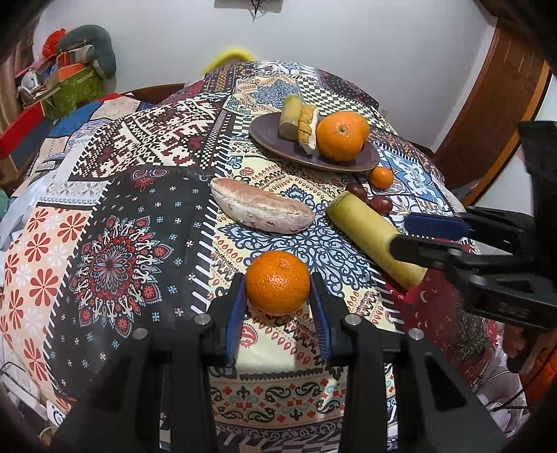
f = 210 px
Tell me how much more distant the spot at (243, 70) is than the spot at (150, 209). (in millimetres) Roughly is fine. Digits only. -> 336
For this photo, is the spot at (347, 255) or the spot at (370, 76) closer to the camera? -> spot at (347, 255)
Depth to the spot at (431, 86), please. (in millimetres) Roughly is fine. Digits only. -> 1232
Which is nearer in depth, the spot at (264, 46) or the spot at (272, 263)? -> spot at (272, 263)
